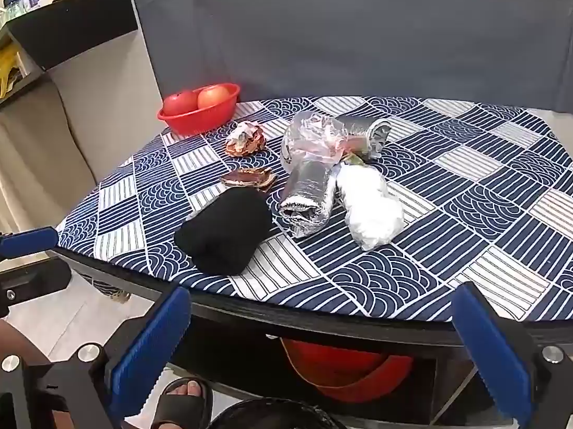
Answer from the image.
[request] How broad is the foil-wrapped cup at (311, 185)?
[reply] 2.0 inches
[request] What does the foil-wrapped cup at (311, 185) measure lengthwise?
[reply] 3.4 inches
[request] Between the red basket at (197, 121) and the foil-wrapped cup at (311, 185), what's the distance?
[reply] 14.4 inches
